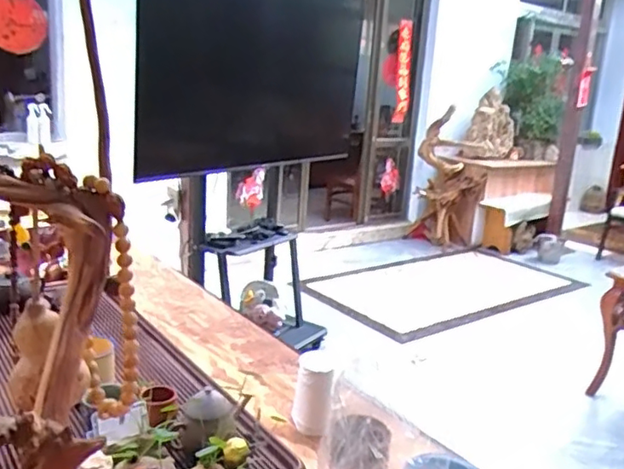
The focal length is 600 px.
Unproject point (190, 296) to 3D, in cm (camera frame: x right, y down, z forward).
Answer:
(-34.9, 17.7, 171.1)

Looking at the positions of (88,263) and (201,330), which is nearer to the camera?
(88,263)

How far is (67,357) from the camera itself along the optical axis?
0.424m

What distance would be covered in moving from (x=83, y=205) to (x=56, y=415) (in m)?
0.168

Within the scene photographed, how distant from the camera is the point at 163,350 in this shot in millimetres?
1273

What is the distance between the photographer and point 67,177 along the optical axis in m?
0.480

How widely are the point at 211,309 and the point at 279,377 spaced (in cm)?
43.4

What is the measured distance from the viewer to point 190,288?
1765 mm

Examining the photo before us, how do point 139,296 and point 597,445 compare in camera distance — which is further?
point 597,445

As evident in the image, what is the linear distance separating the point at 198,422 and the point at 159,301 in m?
0.791

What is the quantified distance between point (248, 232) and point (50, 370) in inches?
91.65

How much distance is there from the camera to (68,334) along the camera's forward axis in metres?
0.437

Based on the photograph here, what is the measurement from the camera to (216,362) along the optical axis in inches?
52.32

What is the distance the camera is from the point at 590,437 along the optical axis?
2.475 m

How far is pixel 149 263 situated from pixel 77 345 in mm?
1493

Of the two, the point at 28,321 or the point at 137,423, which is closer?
the point at 28,321

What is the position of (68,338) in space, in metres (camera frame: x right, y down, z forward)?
(-0.177, 0.076, 0.434)

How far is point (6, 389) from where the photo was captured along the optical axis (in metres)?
0.510

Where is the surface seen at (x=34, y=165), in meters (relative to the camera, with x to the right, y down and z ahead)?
(-0.224, -0.055, 0.481)

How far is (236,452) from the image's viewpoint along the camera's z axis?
2.807 feet

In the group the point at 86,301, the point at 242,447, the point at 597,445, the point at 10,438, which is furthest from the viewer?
the point at 597,445

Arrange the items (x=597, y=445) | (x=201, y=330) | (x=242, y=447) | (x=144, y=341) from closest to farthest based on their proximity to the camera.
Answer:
(x=242, y=447)
(x=144, y=341)
(x=201, y=330)
(x=597, y=445)

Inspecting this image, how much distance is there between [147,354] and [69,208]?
818mm
